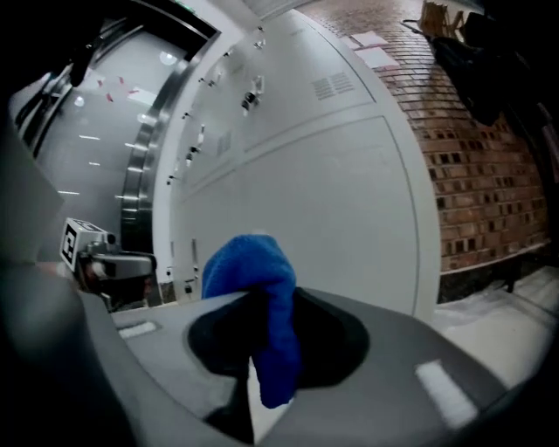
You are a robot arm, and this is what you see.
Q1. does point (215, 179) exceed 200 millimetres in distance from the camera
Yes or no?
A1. yes

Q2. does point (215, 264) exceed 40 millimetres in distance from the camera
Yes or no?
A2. yes

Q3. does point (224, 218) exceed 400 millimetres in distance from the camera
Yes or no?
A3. no

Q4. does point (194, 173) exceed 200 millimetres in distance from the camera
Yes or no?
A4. yes

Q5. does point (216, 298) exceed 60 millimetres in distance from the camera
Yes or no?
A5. yes

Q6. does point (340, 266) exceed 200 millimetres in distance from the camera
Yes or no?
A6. no

